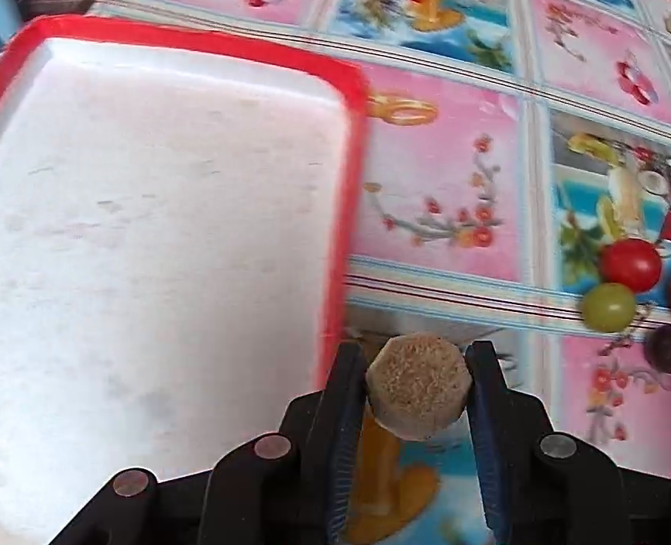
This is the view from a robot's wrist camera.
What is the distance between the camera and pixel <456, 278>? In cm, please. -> about 21.9 cm
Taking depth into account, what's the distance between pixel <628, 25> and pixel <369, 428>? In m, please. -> about 0.400 m
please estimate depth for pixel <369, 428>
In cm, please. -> about 18.9 cm
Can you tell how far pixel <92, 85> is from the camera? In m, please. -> about 0.227 m
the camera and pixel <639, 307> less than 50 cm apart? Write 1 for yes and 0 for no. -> 1
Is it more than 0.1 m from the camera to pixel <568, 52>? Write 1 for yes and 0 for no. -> 1
